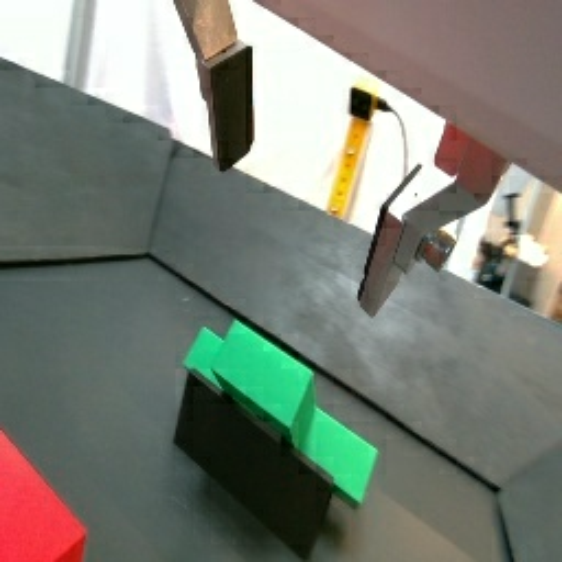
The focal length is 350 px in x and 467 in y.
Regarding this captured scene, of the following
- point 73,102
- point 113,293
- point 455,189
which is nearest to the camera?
point 455,189

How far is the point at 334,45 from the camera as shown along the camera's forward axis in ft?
0.244

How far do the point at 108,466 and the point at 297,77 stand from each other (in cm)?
63.0

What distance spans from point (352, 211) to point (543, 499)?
426mm

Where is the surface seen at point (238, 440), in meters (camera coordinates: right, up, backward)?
(-0.026, -0.084, -0.244)

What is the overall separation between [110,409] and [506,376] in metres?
0.451

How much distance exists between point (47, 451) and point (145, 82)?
815mm

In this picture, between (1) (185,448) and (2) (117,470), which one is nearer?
(2) (117,470)

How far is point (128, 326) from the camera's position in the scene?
38.3 centimetres

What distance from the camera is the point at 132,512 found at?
0.210 metres

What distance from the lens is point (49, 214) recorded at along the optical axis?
43.7 centimetres

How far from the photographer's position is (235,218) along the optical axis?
593 millimetres

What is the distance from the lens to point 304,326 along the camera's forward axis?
49.0cm

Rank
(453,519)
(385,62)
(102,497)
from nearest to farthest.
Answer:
(385,62), (102,497), (453,519)

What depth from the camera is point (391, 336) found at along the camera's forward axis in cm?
47.1

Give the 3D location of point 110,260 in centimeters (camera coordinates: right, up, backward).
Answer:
(-24.6, 2.6, -51.4)

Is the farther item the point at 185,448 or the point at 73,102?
the point at 73,102

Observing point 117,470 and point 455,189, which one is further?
point 117,470

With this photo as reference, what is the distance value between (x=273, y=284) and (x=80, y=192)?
11.57 inches

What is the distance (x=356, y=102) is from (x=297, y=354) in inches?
13.58

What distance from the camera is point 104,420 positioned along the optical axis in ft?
0.857

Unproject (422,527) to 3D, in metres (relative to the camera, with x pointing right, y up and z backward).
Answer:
(0.127, -0.157, -0.292)

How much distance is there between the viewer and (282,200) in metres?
0.599
